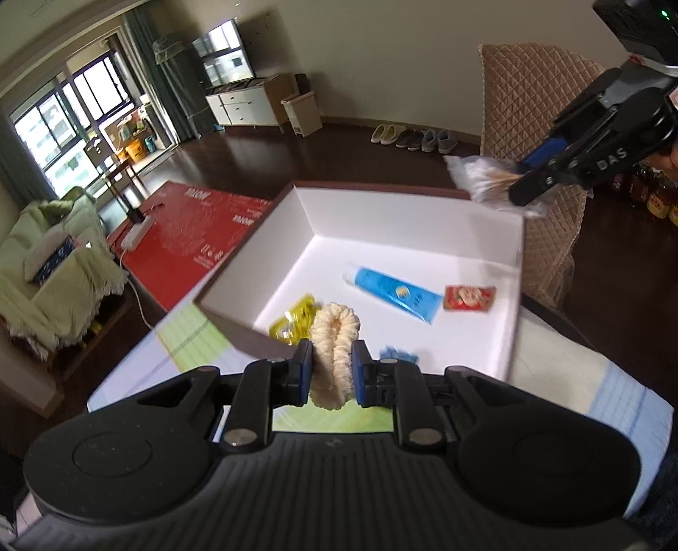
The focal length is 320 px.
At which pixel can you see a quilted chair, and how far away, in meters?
(530, 127), 0.787 meters

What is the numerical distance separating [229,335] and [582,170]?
1.320 feet

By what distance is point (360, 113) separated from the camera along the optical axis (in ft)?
8.376

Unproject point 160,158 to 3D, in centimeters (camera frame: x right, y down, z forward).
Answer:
(-260.7, -168.0, 404.1)

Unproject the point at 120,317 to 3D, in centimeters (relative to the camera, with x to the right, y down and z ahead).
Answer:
(-145.1, 32.1, 177.6)

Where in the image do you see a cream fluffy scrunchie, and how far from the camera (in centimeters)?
[337, 335], 15.7 centimeters

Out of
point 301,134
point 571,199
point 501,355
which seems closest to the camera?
point 501,355

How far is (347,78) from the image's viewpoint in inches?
91.71

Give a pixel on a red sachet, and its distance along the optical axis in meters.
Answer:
(468, 299), 0.369 meters

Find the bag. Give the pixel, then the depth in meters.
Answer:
[483,176], 0.211 meters

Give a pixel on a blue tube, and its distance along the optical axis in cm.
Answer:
[394,295], 41.0 cm

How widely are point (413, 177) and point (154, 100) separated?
4.090m

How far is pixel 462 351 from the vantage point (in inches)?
13.56

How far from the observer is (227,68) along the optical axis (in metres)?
3.127

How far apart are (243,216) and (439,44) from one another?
1803mm

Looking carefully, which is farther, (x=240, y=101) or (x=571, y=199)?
(x=240, y=101)

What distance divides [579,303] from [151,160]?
17.319 feet

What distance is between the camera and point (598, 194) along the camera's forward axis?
1.366m

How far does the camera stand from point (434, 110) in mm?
2060

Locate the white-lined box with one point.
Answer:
(305, 212)

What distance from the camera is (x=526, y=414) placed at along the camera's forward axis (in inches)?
2.40

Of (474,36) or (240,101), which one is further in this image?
(240,101)

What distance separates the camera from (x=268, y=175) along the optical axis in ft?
8.080
